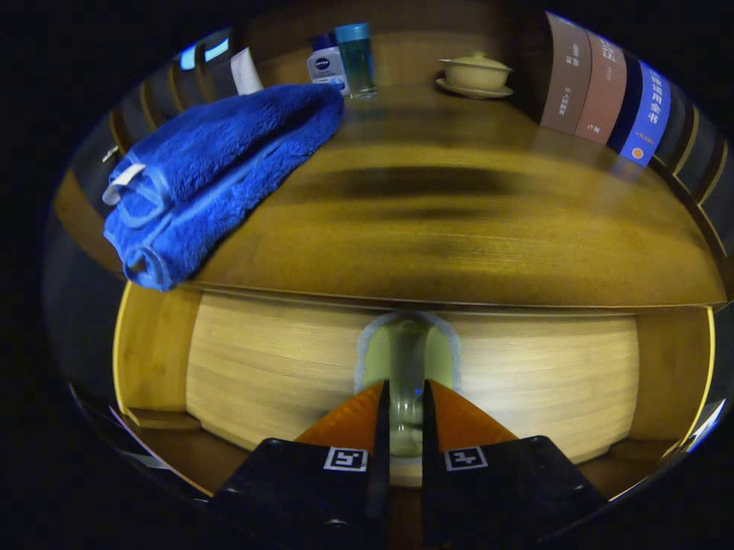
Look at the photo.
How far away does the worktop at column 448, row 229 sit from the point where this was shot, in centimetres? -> Looks like 10.3 cm.
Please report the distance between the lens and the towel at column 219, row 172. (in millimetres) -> Maybe 114 mm.
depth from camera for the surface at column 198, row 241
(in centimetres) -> Approximately 11.2 cm.
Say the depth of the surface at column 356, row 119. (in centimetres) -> I'd estimate 18.9 cm.
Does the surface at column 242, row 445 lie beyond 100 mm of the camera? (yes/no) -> Yes.
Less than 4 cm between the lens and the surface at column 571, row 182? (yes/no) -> No.
